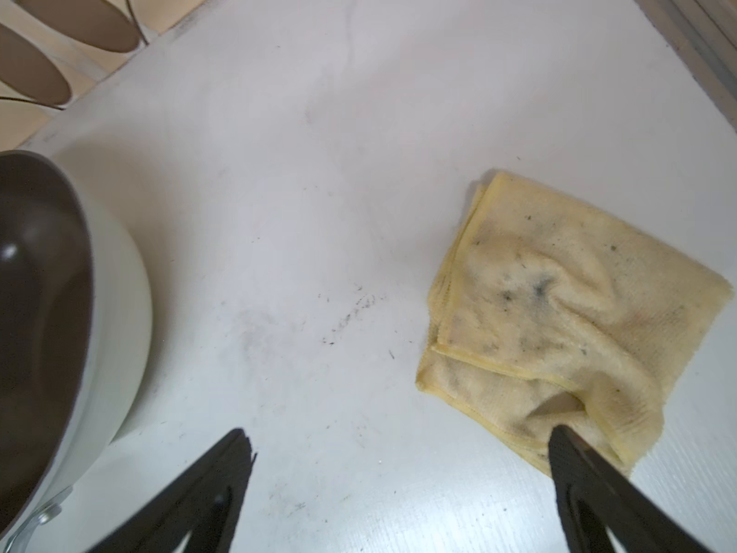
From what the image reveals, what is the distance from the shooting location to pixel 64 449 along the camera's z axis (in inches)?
8.72

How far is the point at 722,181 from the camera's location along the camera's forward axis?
0.185 m

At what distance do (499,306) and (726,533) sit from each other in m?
0.166

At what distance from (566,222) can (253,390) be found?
27.9cm

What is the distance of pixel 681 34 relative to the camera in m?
0.207

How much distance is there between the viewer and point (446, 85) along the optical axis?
26.0cm

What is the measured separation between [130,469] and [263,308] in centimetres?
19.2

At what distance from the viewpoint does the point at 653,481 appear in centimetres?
17.5

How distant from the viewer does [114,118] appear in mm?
400

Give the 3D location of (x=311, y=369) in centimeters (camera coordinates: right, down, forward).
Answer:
(-4.6, 7.2, 26.2)

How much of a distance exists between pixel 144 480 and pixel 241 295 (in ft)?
0.593

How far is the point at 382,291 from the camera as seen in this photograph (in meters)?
0.252

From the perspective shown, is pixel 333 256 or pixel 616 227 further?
pixel 333 256

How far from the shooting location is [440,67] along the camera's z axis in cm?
26.4

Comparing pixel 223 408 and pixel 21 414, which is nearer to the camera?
pixel 223 408

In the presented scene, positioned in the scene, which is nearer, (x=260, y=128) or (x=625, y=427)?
(x=625, y=427)

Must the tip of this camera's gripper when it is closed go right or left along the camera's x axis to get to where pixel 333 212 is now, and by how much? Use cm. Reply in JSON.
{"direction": "left", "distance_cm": 3.8}

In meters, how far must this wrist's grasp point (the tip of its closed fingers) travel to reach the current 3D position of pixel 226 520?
0.050

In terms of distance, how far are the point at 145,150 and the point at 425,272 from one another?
0.352 meters

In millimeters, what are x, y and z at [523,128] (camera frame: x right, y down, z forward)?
(122, -108, 233)

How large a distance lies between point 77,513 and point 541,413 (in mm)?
430

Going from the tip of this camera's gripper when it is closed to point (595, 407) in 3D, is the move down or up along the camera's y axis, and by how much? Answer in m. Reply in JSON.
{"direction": "down", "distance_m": 0.022}

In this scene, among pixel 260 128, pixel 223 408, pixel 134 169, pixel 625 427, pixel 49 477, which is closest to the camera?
pixel 625 427

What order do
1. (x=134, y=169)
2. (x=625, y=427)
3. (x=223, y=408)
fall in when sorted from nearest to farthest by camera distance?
(x=625, y=427)
(x=223, y=408)
(x=134, y=169)

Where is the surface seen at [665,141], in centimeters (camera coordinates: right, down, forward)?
(20.7, -8.8, 19.9)

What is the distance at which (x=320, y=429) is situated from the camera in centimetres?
25.1

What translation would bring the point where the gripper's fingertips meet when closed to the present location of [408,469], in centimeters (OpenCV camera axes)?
(2.2, 8.1, 12.9)
